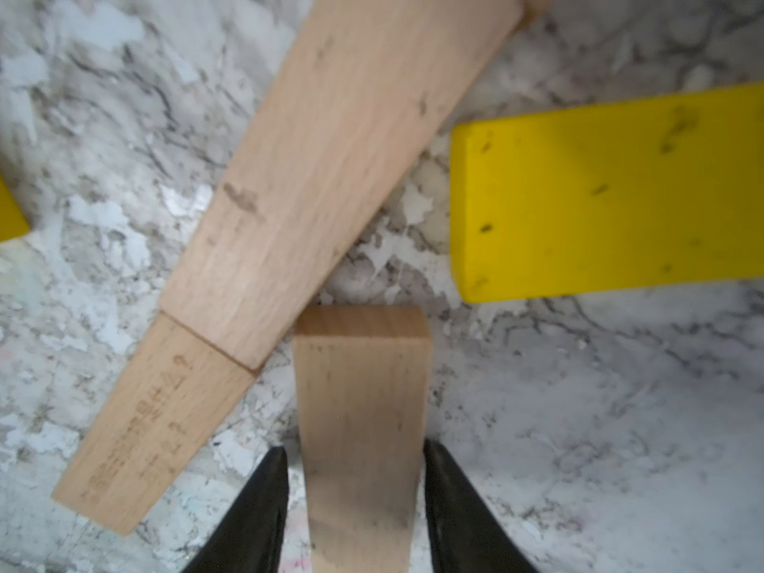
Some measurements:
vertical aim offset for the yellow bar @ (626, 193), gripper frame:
7.7 cm up.
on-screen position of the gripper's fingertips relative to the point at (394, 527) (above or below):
Above.
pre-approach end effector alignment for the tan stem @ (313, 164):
0.6 cm to the left, then 8.1 cm up.
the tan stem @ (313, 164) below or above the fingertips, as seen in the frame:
Above.
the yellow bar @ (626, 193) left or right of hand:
Right.
